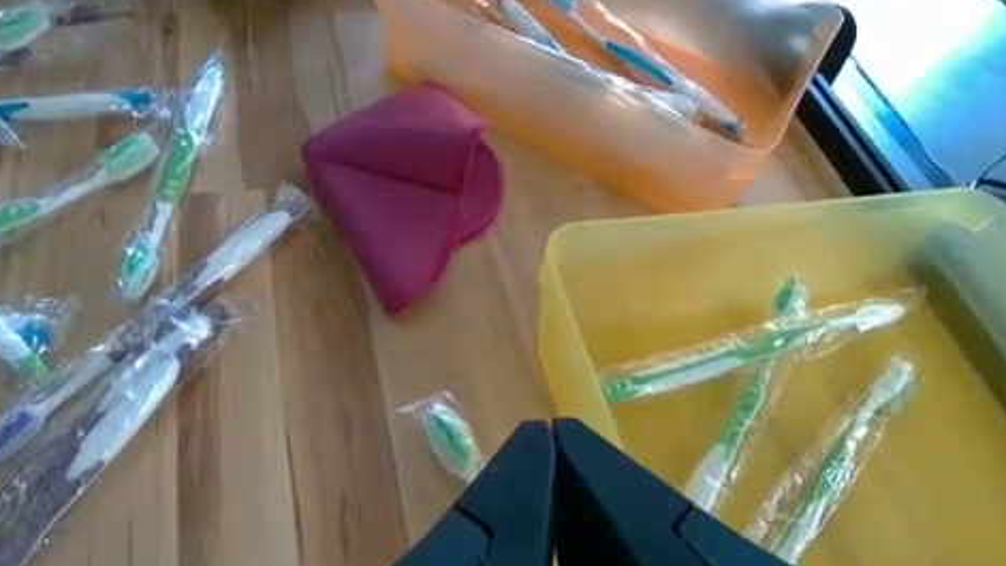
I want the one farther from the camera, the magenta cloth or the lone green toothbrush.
the magenta cloth
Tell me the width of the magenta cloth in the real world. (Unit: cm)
approx. 9.7 centimetres
